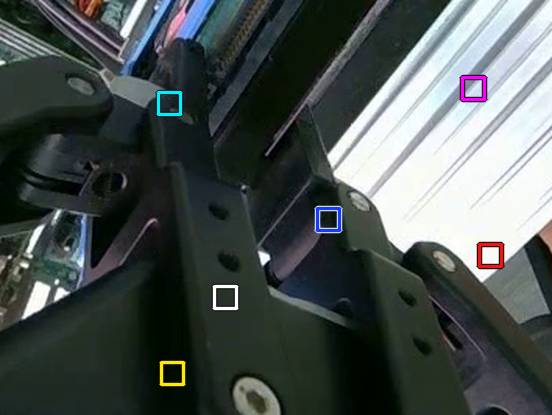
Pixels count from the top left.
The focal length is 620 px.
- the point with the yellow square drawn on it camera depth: 2.8 inches
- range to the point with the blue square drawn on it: 4.8 inches
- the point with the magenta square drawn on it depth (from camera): 18.0 inches
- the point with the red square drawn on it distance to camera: 21.5 inches
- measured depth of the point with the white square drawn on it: 3.1 inches
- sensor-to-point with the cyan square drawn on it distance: 4.6 inches
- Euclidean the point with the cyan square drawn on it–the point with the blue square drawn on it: 1.5 inches
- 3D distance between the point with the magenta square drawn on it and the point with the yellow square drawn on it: 16.8 inches
